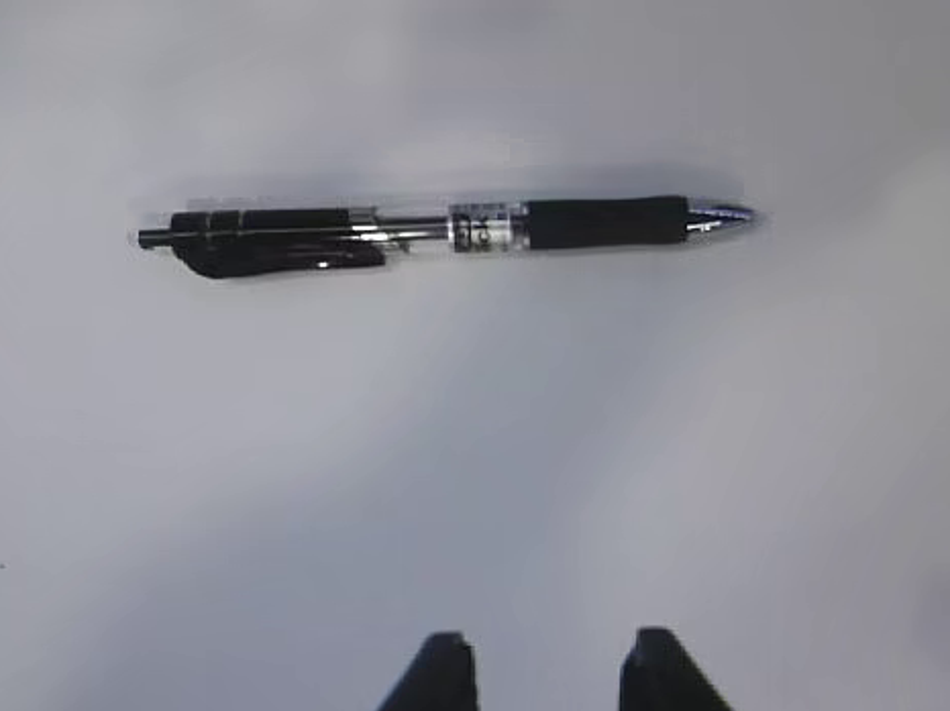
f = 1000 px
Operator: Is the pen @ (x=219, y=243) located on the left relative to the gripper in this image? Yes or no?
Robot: yes
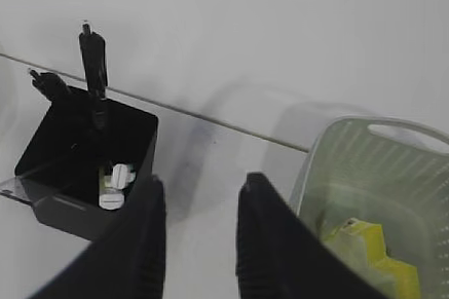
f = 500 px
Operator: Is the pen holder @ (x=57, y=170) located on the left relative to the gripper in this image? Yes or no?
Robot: yes
